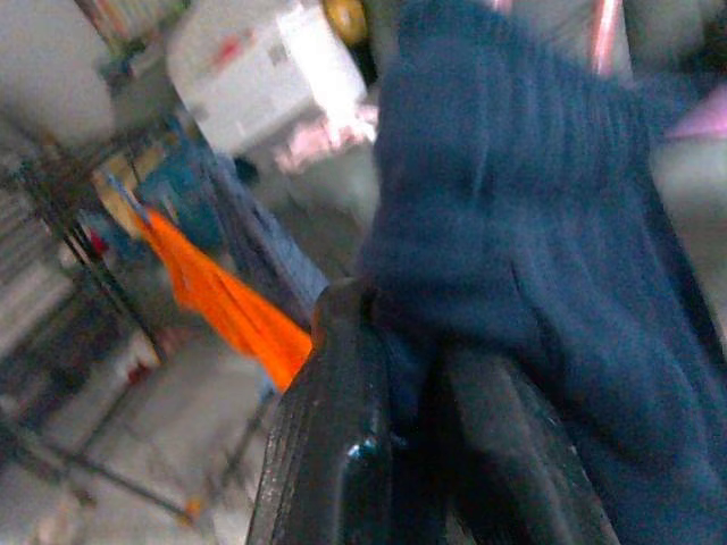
Tell me the distance between the camera and the point at x=248, y=459. Reply in plain English.
=> 121.9 cm or so.
Tell me the distance between the camera and the point at x=209, y=84. Reply in plain English.
=> 115.0 cm or so.
Tell me the distance between the camera and the point at x=508, y=256. Reply in plain English.
=> 6.8 cm or so.
Tell me the distance between the camera and the point at x=320, y=140. Reply in plain English.
=> 107.9 cm or so.
Tell me the distance between the camera and the point at x=281, y=55. Reply in plain English.
=> 107.3 cm or so.
Tell me the distance between the camera and the point at x=230, y=196. Reply in plain English.
=> 84.9 cm or so.
